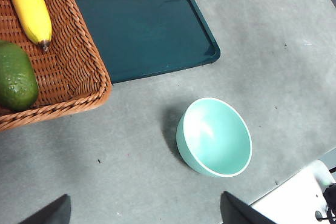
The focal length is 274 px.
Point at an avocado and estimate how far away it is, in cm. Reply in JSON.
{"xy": [10, 75], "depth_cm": 28.9}
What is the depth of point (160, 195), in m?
0.385
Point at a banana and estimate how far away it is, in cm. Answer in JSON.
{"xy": [30, 13], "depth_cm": 34.2}
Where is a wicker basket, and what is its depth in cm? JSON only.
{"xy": [78, 68], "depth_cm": 35.7}
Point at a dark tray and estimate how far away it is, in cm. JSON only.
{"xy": [142, 35], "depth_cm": 47.1}
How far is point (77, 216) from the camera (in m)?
0.328
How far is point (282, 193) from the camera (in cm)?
48.7
